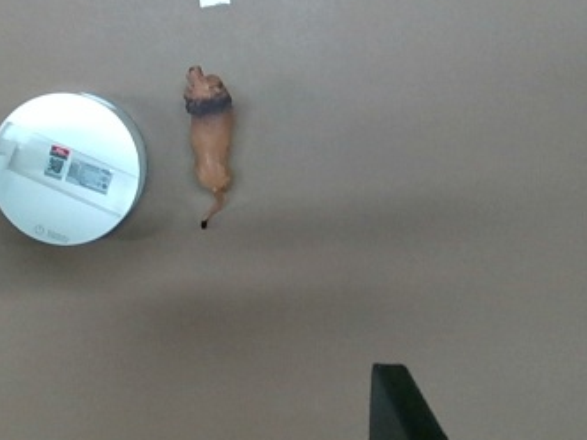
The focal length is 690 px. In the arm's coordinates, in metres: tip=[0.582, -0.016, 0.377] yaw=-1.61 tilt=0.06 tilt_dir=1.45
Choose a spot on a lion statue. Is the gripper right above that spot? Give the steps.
Lion statue: pixel (213, 138)
Where the gripper would land: (232, 158)
Gap right in the image ≈ -0.011 m
Gap up in the image ≈ 0.023 m
Image right, in the arm's axes = (cos(yaw), sin(yaw)) = (cos(-1.61), sin(-1.61)) = (-0.039, -0.999)
Image up, in the arm's axes = (-sin(yaw), cos(yaw)) = (0.999, -0.039)
Move = gap right × image right + gap up × image up = -0.011 × (-0.039, -0.999) + 0.023 × (0.999, -0.039) = (0.023, 0.010) m
Target = tip + move = (0.582, -0.016) + (0.023, 0.010) = (0.605, -0.006) m
Distance to move = √(0.023² + 0.010²) = 0.025 m
Lined up (within 0.02 m)? 0.025 ≥ 0.02, so no
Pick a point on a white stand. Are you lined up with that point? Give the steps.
White stand: pixel (64, 168)
Where the gripper would land: (232, 158)
Gap right in the image ≈ -0.128 m
Gap up in the image ≈ -0.003 m
Image right, in the arm's axes = (cos(yaw), sin(yaw)) = (cos(-1.61), sin(-1.61)) = (-0.039, -0.999)
Image up, in the arm's axes = (-sin(yaw), cos(yaw)) = (0.999, -0.039)
Move = gap right × image right + gap up × image up = -0.128 × (-0.039, -0.999) + (-0.003) × (0.999, -0.039) = (0.002, 0.128) m
Target = tip + move = (0.582, -0.016) + (0.002, 0.128) = (0.584, 0.112) m
Distance to move = √(0.002² + 0.128²) = 0.128 m
Lined up (within 0.02 m)? 0.128 ≥ 0.02, so no
